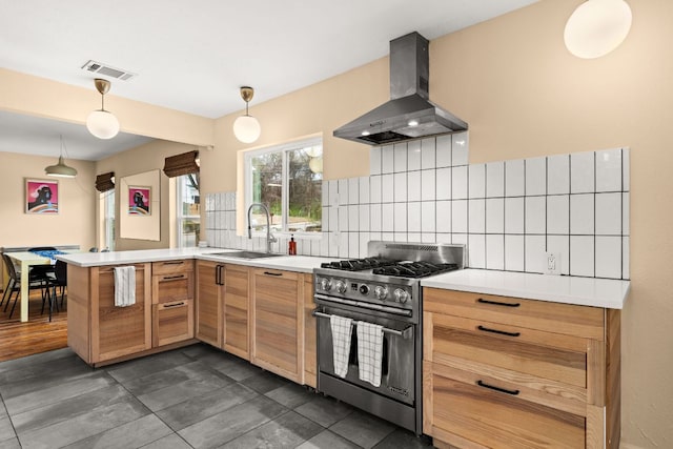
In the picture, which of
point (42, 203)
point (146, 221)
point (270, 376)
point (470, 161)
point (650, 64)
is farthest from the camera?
point (42, 203)

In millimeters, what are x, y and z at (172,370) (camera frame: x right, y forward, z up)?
(-1255, 2883, -1122)

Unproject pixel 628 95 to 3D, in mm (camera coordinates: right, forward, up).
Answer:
(1390, 1788, 616)

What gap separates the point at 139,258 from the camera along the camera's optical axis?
3115 mm

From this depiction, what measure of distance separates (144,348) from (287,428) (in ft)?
5.53

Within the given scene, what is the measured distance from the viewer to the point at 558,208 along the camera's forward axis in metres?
1.98

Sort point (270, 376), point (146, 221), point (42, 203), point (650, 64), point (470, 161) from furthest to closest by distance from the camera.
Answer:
point (42, 203) → point (146, 221) → point (270, 376) → point (470, 161) → point (650, 64)

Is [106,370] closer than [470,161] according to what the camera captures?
No

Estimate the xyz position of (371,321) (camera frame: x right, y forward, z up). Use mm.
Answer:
(194, 2070, -533)

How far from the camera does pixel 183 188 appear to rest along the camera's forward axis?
5.11 metres

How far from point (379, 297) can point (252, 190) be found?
245 cm

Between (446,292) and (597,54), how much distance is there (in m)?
1.21

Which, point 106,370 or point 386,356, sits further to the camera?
point 106,370

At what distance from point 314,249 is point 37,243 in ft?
20.8

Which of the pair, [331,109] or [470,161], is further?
[331,109]

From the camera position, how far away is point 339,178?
3039 millimetres

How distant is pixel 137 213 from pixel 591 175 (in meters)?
5.99

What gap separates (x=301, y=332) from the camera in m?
2.47

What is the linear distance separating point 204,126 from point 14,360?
277cm

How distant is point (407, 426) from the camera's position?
1.93m

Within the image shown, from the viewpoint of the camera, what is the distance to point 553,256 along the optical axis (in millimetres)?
1985

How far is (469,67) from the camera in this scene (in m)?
2.31

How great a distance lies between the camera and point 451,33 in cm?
238
